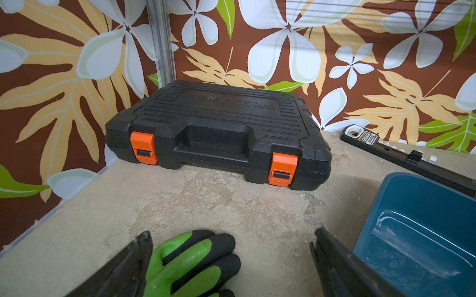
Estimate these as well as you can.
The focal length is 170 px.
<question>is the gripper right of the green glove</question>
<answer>Yes</answer>
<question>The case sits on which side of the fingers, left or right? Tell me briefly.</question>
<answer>Left, as far as I can tell.</answer>
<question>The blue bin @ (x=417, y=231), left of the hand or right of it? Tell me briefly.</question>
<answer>right</answer>
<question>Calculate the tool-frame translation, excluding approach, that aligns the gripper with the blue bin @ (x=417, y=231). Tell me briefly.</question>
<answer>You'd move 24.1 cm right and 10.8 cm down.</answer>
